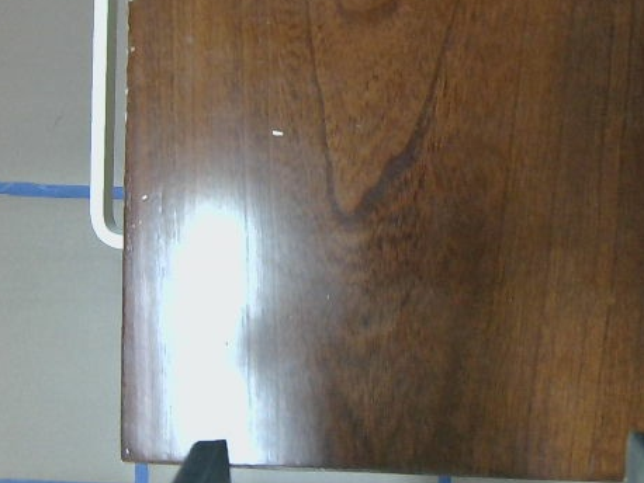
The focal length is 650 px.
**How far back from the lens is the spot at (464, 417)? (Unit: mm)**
297

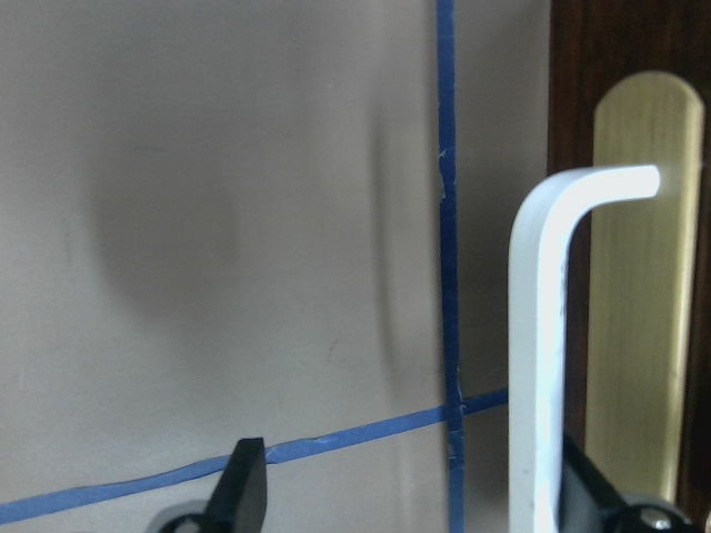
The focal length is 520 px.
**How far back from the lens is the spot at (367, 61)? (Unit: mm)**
250

